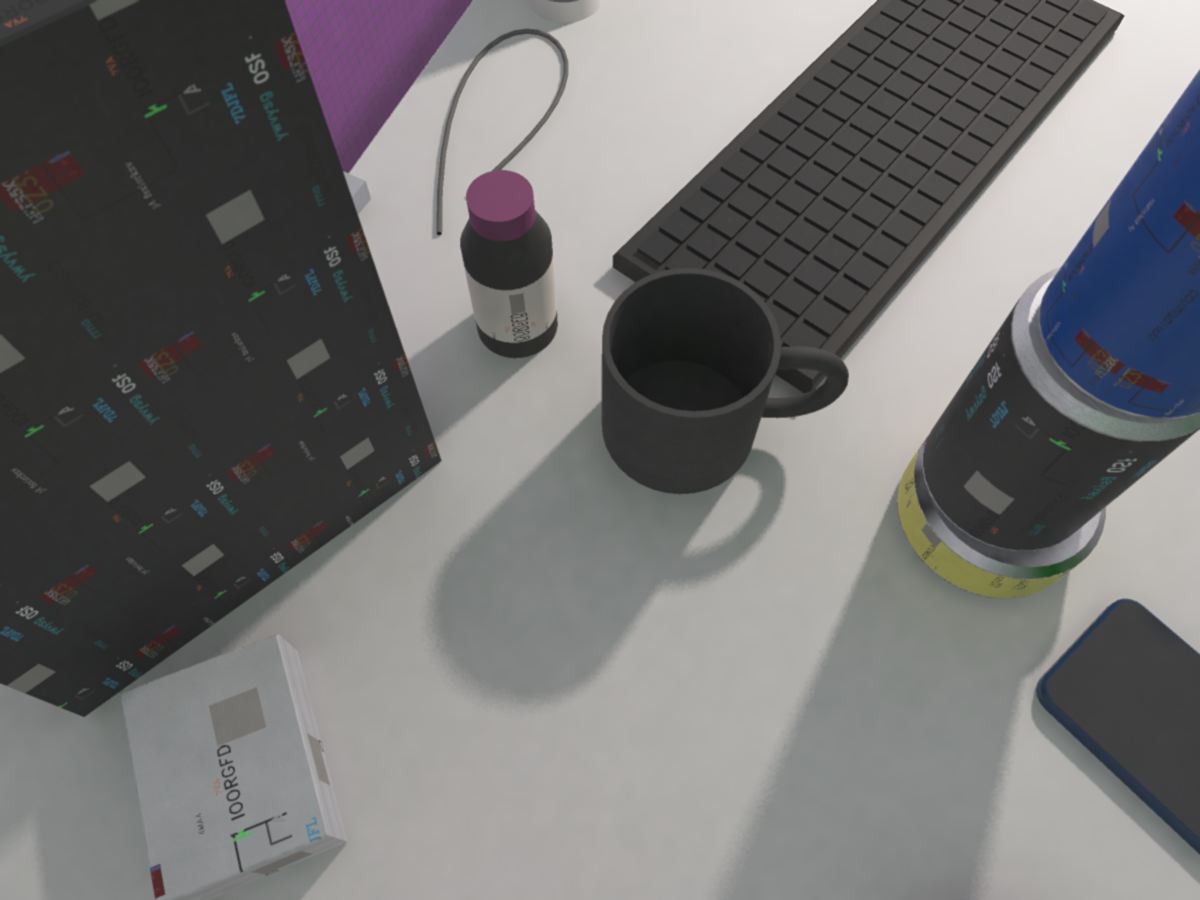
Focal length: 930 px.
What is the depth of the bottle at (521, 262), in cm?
43.9
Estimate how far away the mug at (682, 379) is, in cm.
43.8
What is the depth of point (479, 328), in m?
0.480
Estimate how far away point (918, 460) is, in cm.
42.4
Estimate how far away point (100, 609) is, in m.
0.355
